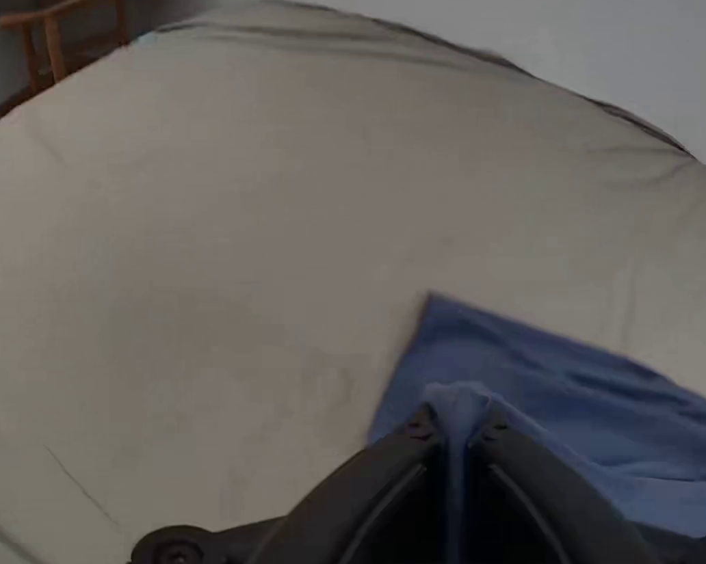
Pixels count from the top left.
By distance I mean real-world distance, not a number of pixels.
(1) Measure how far the spot at pixel [531, 383] and the spot at pixel [512, 166] are from each other. Reply in plain English.
Solution: As the crow flies, the spot at pixel [531, 383] to the spot at pixel [512, 166] is 37.1 centimetres.
(2) the depth at the spot at pixel [609, 139]? Reply in plain English.
Solution: The range from the camera to the spot at pixel [609, 139] is 68.4 centimetres.
(3) Let me know the depth of the spot at pixel [692, 9]. Reply in plain English.
Solution: Along the camera's viewing axis, the spot at pixel [692, 9] is 50.6 centimetres out.
(4) Please report the distance between the lens and the spot at pixel [155, 437]. Reply in plain English.
Solution: From the lens, the spot at pixel [155, 437] is about 26.9 centimetres away.
(5) How far away does the spot at pixel [457, 377] sit from the point where this was shot? Reply in plain English.
Solution: From the viewpoint of this photo, the spot at pixel [457, 377] is 32.4 centimetres away.
(6) Say the depth of the spot at pixel [660, 6]. Reply in plain English.
Solution: In this image, the depth of the spot at pixel [660, 6] is roughly 54.9 centimetres.
(7) Is the spot at pixel [531, 383] further away from the camera than the spot at pixel [512, 166]? Write 1 for yes and 0 for no.
Solution: 0
(8) what is distance between the spot at pixel [457, 377] and the spot at pixel [155, 437]
Reply in plain English.
Solution: The spot at pixel [457, 377] and the spot at pixel [155, 437] are 25.2 centimetres apart.
